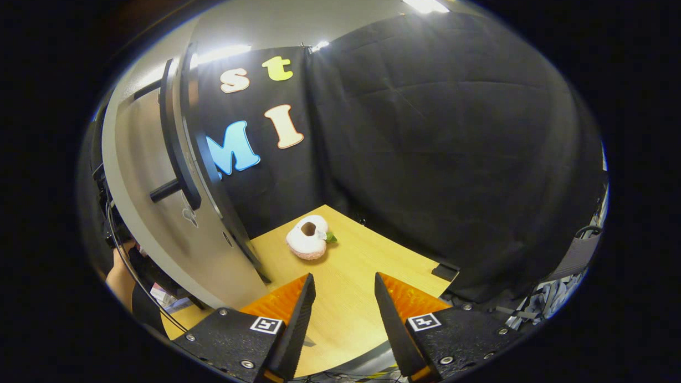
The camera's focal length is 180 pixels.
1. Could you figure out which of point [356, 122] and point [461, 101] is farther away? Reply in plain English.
Point [356, 122], I'd say.
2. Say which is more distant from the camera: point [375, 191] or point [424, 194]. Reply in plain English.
Looks like point [375, 191].
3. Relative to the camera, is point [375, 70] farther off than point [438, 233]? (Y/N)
N
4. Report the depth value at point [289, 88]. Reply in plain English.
90.5 cm.
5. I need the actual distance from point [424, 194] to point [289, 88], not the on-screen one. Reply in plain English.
Best guess: 107.4 cm.
